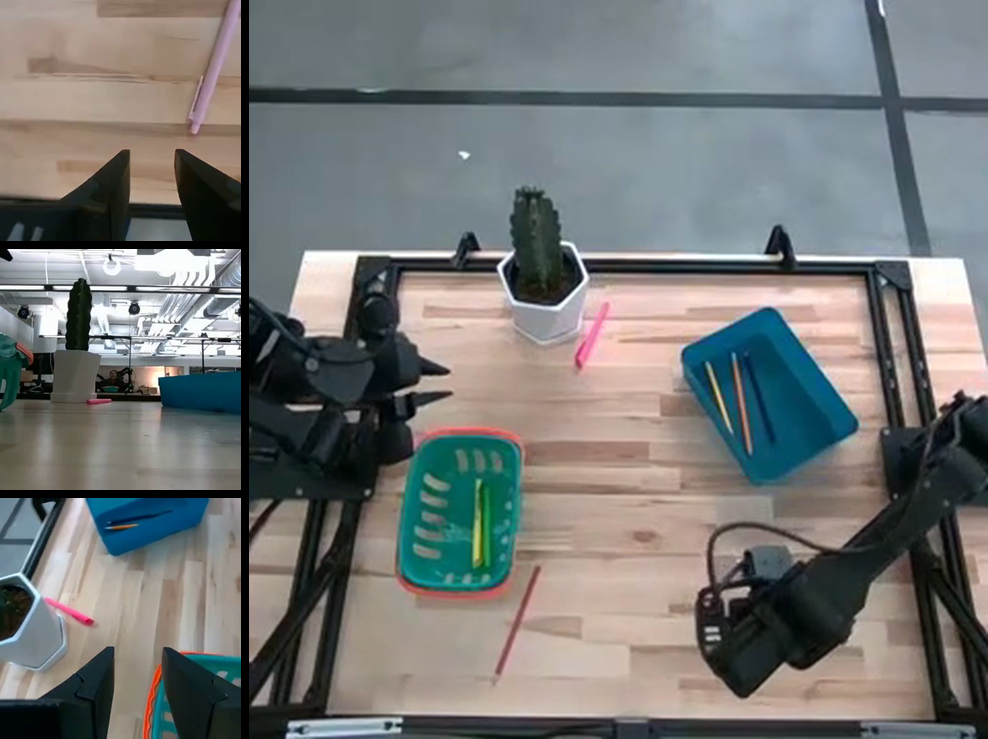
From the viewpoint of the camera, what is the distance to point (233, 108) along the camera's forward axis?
0.605 feet

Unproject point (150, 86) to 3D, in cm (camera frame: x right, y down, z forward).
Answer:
(2.6, -2.9, 18.7)

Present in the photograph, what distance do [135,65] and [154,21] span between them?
0.123ft

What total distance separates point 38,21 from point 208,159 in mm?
194

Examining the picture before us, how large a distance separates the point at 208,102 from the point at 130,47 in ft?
0.27

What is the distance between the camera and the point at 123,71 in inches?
7.27

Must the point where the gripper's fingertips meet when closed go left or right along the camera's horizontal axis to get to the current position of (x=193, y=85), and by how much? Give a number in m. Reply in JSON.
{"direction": "right", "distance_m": 0.044}

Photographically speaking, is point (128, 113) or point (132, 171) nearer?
point (128, 113)

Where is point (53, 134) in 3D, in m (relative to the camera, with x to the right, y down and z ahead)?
(-0.065, 0.013, 0.216)

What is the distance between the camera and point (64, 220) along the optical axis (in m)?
0.04

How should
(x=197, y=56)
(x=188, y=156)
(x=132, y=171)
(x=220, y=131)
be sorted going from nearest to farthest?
(x=188, y=156)
(x=197, y=56)
(x=220, y=131)
(x=132, y=171)

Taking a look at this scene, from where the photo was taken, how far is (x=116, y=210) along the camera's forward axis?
0.210ft

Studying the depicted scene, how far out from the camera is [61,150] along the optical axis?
0.22 metres

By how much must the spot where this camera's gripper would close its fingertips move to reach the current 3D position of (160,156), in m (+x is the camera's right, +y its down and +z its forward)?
(0.021, 0.017, 0.102)

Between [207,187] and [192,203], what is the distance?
16 mm

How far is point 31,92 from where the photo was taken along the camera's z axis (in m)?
0.20

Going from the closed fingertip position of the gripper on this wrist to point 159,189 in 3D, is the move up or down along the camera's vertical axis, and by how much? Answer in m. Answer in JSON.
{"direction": "down", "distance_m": 0.054}

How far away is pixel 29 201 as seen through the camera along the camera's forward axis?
253mm

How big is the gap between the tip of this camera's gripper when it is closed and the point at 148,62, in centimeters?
9.8

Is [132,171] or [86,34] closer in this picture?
[86,34]

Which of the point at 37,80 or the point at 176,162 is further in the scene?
the point at 37,80

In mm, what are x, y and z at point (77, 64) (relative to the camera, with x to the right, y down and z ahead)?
(-36, -48, 188)

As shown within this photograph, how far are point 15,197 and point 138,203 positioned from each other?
14.1cm

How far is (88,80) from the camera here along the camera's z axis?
7.54 inches

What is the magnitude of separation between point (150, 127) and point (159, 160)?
37 millimetres

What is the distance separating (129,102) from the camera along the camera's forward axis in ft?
0.64

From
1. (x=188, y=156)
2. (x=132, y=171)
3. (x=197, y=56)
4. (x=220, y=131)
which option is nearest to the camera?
(x=188, y=156)
